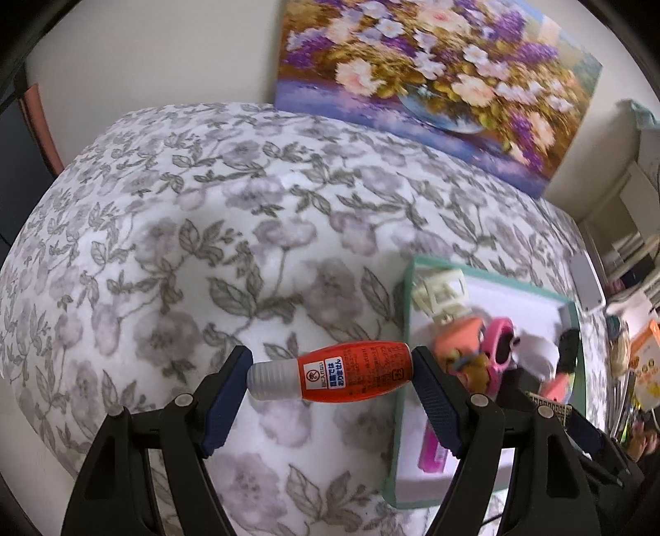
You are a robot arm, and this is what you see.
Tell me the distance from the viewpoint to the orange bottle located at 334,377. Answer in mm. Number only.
98

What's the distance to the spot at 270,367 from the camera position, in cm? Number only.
10.2

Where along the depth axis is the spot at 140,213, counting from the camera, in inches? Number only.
9.8

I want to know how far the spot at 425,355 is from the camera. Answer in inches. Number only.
3.7

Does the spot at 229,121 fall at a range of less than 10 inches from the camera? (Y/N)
N

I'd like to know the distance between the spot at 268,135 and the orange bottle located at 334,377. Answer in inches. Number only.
15.5

